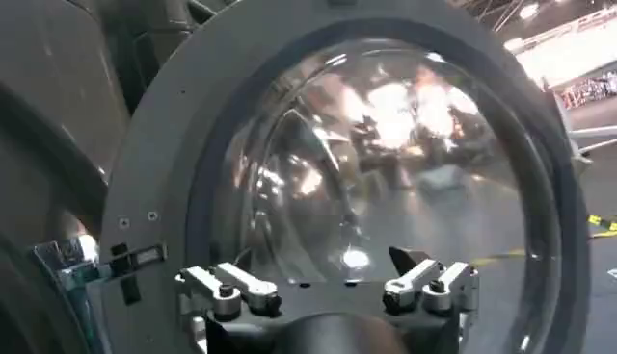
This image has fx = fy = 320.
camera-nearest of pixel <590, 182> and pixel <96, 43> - pixel <96, 43>
